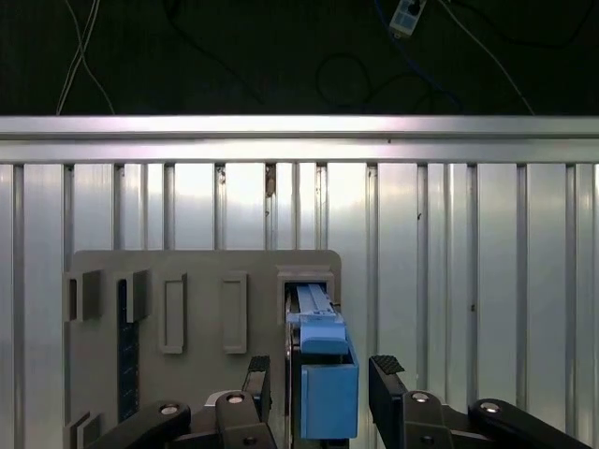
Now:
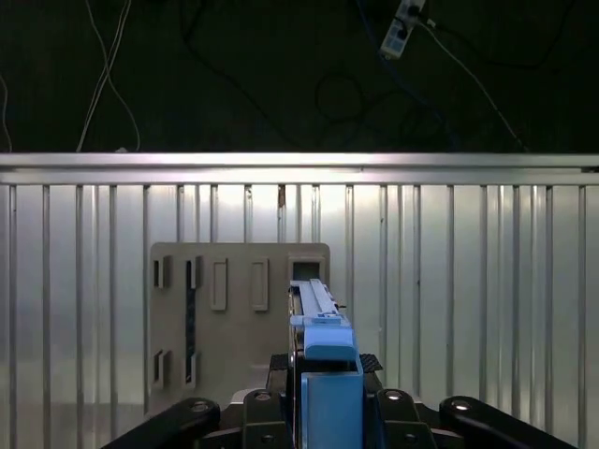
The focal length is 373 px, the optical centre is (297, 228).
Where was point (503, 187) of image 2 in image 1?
[597, 167]
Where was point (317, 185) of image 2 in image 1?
[324, 164]
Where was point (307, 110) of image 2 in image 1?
[307, 95]
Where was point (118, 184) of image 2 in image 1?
[25, 163]
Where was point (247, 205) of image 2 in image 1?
[219, 194]
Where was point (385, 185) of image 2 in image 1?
[424, 164]
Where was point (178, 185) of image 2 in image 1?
[116, 165]
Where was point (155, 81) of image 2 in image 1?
[136, 63]
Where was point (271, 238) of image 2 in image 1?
[255, 244]
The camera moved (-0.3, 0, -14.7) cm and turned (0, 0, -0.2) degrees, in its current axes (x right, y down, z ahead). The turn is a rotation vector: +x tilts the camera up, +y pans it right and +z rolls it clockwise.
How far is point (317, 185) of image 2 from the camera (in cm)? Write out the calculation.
In image 1: (324, 164)
Lens distortion: small
Without the rotation = (324, 164) rotated by (0, 0, 0.2) degrees = (324, 164)
Parallax in y = 164 - 185 = -21 px
Pixels from centre = 164 - 228 = -64 px
Depth = (focal length * move down - pixels from centre * move ahead) / parallax = (373 * 0 - (-64) * (-14.7)) / (-21) = (0 - 940.8) / (-21) = -940.8 / (-21) = 44.8 cm
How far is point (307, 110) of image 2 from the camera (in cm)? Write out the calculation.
In image 1: (307, 95)
Lens distortion: small
Without the rotation = (307, 95) rotated by (0, 0, 0.2) degrees = (307, 95)
Parallax in y = 95 - 110 = -15 px
Pixels from centre = 95 - 228 = -133 px
Depth = (focal length * move down - pixels from centre * move ahead) / parallax = (373 * 0 - (-133) * (-14.7)) / (-15) = (0 - 1955.1) / (-15) = -1955.1 / (-15) = 130.3 cm
